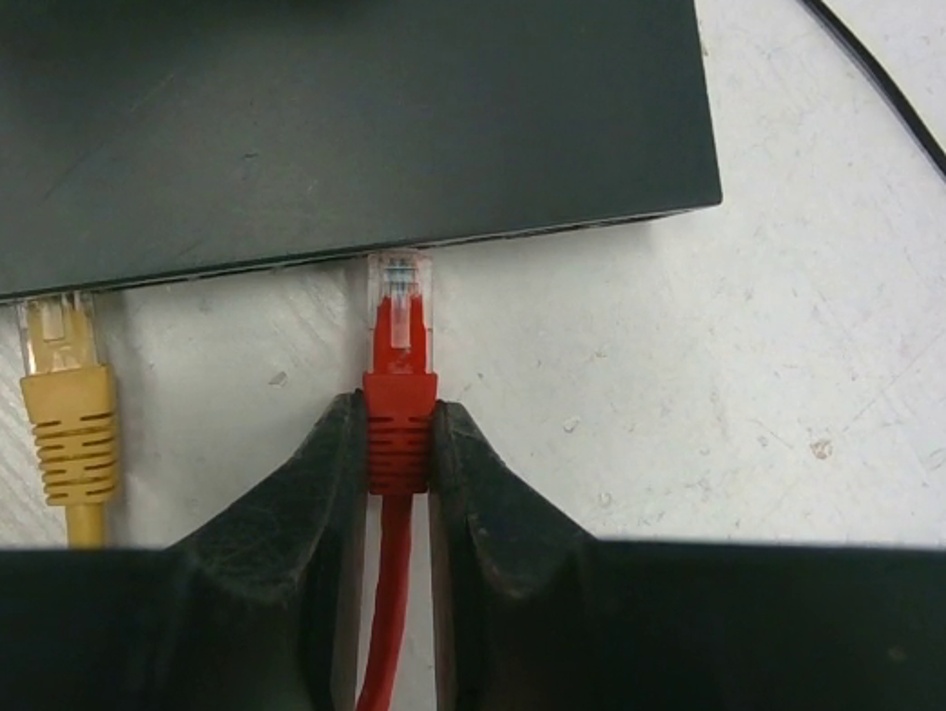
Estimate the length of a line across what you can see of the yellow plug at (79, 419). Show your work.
Real span ~ 1.3 cm
Endpoints: (32, 430), (115, 411)
Apparent span = sqrt((115 - 32)**2 + (430 - 411)**2) = 85 px
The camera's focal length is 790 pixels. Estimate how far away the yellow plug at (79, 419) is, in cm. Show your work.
Depth = focal length * real span / apparent span = 790 * 1.3 / 85 = 12.1 cm
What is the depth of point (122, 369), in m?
0.142
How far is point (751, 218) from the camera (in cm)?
17.3
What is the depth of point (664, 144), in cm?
14.1
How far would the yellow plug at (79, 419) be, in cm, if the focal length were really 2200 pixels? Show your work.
Depth = focal length * real span / apparent span = 2200 * 1.3 / 85 = 33.6 cm
